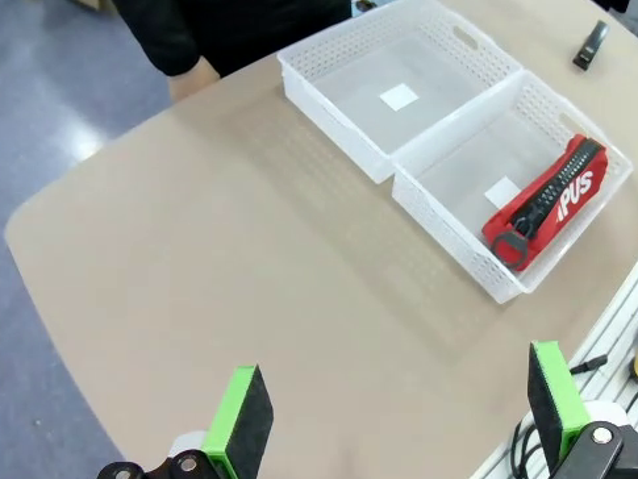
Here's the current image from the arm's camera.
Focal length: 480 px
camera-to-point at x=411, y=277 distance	54.6 cm
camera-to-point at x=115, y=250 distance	53.6 cm
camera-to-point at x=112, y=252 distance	53.5 cm
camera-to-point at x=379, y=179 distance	59.1 cm
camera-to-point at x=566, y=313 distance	53.6 cm
